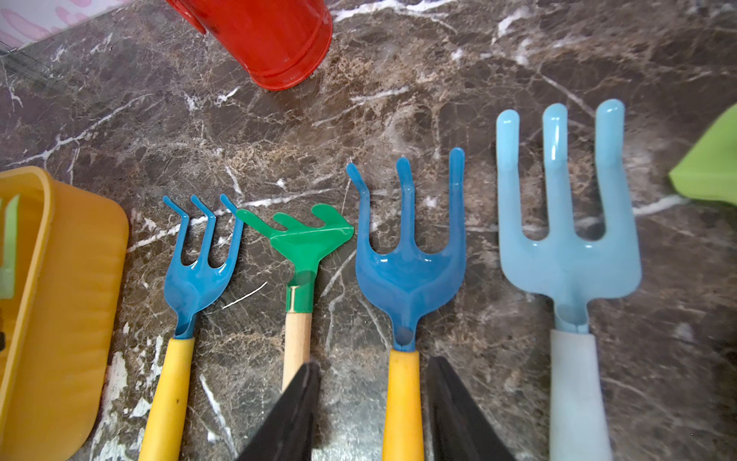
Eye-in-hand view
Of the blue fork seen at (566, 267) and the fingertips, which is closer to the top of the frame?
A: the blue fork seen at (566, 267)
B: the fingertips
A: the blue fork seen at (566, 267)

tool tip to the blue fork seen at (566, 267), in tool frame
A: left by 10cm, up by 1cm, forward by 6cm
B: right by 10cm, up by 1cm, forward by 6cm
B: right by 10cm, up by 1cm, forward by 6cm

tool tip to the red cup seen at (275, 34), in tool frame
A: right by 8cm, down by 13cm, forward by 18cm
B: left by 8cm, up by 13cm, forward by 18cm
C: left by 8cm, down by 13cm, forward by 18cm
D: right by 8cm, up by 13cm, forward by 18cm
B: left by 8cm, up by 13cm, forward by 18cm

